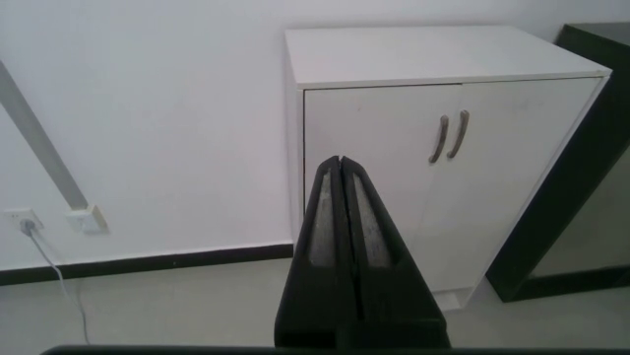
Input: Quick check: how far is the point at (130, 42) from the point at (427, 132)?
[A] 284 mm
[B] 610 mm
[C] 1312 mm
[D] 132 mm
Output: [B] 610 mm
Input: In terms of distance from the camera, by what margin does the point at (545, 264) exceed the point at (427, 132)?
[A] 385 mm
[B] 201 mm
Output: [A] 385 mm
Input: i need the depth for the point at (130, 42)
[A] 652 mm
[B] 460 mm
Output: [A] 652 mm
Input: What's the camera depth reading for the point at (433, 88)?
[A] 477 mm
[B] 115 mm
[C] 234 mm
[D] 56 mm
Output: [A] 477 mm
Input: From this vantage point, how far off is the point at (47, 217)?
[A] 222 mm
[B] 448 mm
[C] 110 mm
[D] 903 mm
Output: [D] 903 mm
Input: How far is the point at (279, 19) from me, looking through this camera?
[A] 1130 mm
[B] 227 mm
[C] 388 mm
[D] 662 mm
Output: [D] 662 mm
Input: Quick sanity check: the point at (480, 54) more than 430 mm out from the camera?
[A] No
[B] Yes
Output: [B] Yes
